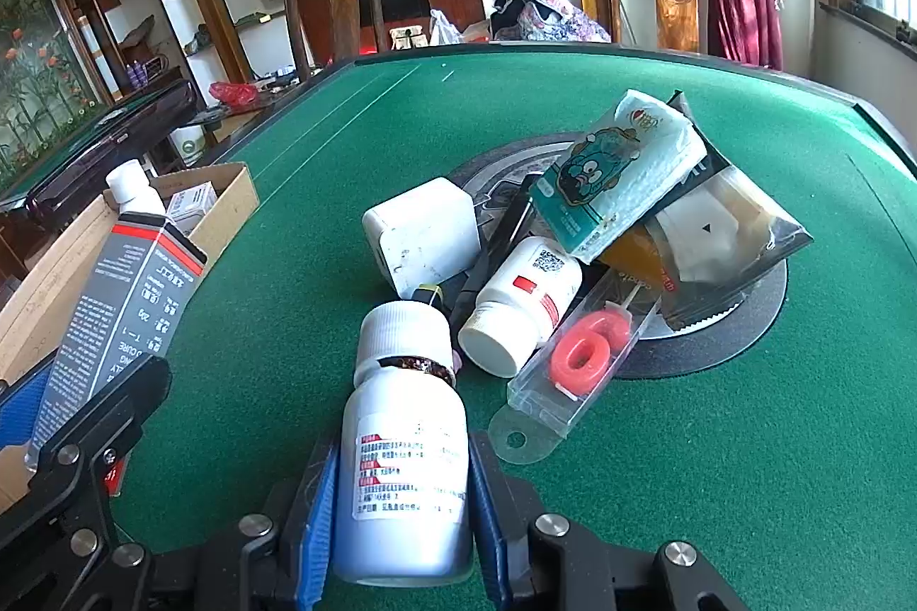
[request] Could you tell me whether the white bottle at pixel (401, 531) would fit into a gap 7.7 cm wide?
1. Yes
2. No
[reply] 1
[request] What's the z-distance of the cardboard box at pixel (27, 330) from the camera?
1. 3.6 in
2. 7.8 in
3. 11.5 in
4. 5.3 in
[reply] 3
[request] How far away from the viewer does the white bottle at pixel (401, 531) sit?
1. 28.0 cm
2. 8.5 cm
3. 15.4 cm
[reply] 2
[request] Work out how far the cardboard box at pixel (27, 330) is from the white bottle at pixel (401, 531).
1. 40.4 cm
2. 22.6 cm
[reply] 1
